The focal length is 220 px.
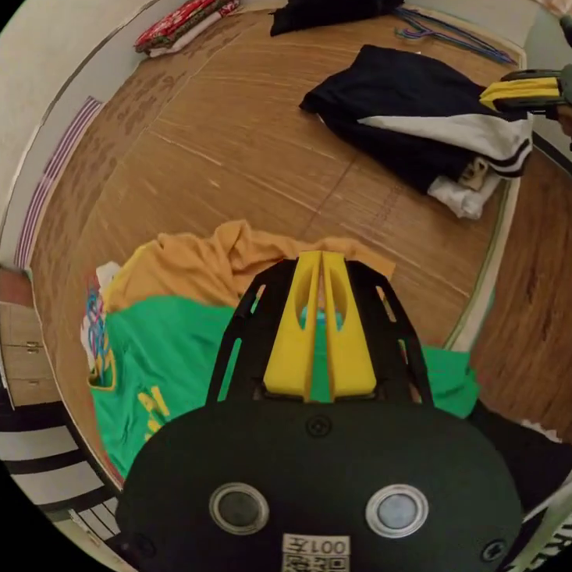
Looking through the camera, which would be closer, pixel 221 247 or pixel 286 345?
pixel 286 345

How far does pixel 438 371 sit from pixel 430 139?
0.343 m

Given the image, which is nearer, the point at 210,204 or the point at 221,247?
the point at 221,247

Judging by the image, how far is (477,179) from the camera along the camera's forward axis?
0.715ft

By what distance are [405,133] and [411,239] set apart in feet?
0.575

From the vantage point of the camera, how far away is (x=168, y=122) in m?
0.522

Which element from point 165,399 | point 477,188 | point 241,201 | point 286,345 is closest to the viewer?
point 286,345

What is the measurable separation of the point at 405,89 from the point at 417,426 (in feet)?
1.519

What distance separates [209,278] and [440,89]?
1.696ft

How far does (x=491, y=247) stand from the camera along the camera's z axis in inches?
9.58

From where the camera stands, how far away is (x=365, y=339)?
75 millimetres

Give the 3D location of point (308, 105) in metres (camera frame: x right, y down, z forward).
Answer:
(0.032, -0.368, 0.351)

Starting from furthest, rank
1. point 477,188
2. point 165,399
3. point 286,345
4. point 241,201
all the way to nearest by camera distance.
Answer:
point 241,201, point 165,399, point 477,188, point 286,345

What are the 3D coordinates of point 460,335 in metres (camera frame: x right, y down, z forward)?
(0.248, 0.082, 0.251)

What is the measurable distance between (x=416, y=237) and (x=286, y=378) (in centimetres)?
31.3

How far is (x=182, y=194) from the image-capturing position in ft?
1.462

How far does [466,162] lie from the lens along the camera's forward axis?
0.212 metres

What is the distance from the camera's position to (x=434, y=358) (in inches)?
9.36

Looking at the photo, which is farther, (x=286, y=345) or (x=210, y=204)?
(x=210, y=204)

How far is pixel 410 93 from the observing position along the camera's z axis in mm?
239

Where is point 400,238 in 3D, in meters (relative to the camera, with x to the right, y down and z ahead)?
(0.174, -0.070, 0.297)

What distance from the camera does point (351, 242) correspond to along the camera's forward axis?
0.288 meters

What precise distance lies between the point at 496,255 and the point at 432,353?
197mm
